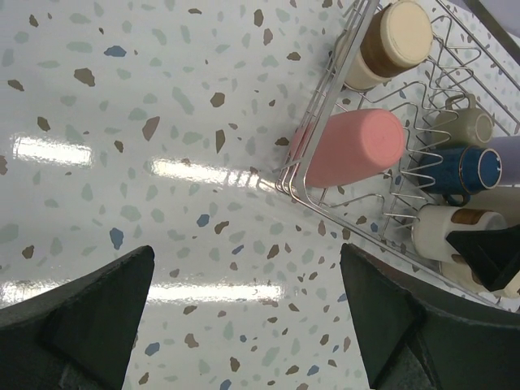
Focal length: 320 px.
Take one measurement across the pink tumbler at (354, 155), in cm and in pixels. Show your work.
Actual size ~ 6.6 cm
Edges: (347, 112), (358, 180)
Size in the image = sqrt((358 - 347)**2 + (180 - 112)**2) = 69 px
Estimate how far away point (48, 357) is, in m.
0.07
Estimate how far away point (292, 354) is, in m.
0.40
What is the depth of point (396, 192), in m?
0.47
